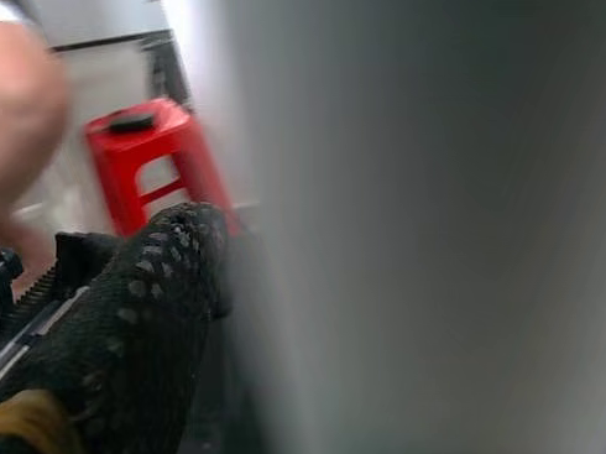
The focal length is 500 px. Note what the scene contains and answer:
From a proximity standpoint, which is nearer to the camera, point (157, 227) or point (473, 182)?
point (473, 182)

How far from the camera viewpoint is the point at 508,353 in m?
0.06

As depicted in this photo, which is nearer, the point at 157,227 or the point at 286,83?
the point at 286,83

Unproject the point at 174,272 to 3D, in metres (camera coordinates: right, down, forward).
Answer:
(-0.018, 0.006, 0.073)

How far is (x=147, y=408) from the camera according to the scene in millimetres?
62

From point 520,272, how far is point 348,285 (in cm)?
2.0

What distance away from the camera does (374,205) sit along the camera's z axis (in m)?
0.06

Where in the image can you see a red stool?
(147,165)

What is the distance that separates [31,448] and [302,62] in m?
0.05

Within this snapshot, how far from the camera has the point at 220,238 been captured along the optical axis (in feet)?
0.30

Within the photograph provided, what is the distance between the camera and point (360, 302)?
0.207 feet

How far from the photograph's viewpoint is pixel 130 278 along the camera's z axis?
0.07m

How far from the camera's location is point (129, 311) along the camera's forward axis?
6.3 cm

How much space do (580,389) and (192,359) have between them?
52mm

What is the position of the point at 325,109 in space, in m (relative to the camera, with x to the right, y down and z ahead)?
(0.002, -0.012, 0.052)

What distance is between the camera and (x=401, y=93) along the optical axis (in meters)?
0.05

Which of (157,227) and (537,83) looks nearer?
(537,83)

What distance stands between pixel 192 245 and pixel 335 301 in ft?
0.09
